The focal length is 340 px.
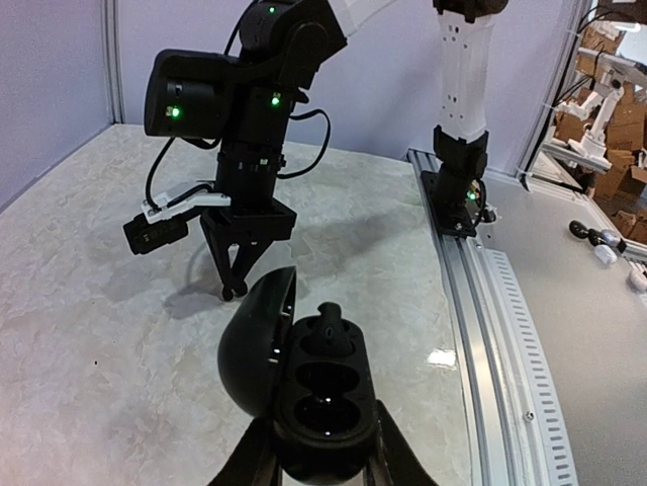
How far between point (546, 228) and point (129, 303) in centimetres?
71.0

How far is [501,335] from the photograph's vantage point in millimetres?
366

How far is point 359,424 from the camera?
0.067 m

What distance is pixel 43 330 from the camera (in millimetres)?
278

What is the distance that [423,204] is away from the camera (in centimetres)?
57.6

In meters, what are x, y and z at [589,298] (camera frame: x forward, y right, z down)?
(0.439, 0.440, 0.099)

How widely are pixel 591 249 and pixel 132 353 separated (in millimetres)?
788

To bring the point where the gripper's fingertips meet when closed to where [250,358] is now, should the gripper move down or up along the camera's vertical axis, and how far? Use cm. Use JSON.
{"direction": "up", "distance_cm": 2.8}

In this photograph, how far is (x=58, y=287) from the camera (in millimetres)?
326

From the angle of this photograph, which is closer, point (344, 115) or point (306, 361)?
point (306, 361)

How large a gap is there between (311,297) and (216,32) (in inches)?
23.57

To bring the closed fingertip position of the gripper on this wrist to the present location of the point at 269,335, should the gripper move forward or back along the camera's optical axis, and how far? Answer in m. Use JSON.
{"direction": "back", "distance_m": 0.022}

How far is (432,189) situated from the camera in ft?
1.933

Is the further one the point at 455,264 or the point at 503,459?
the point at 455,264

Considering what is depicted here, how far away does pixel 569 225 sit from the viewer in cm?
59.7

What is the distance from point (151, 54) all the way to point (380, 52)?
0.521m

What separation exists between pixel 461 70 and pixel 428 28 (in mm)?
285

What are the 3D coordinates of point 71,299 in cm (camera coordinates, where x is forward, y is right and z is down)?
(31.8, -28.5, 7.0)

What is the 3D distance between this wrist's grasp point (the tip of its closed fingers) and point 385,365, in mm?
251

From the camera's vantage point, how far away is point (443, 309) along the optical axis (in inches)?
15.40

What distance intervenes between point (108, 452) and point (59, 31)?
72.7 cm

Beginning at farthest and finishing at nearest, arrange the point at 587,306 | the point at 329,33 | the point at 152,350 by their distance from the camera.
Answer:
1. the point at 587,306
2. the point at 152,350
3. the point at 329,33

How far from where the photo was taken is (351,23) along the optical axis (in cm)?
25.0

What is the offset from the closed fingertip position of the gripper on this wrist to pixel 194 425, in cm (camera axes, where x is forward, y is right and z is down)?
(15.5, -10.7, 10.6)

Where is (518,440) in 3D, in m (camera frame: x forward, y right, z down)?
(0.259, 0.194, 0.199)

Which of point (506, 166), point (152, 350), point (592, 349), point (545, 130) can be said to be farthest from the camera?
point (506, 166)

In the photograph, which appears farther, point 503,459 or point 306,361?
point 503,459
